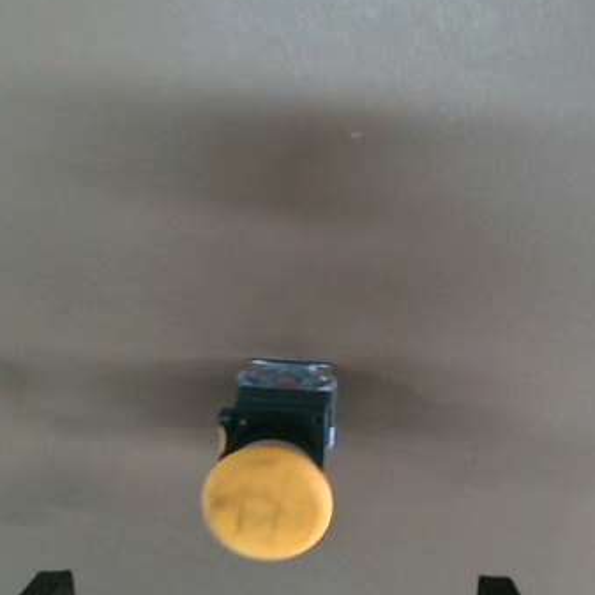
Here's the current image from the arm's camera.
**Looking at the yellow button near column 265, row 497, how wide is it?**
Something like 3.7 cm.

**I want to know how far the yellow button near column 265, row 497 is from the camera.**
About 19.6 cm from the camera.

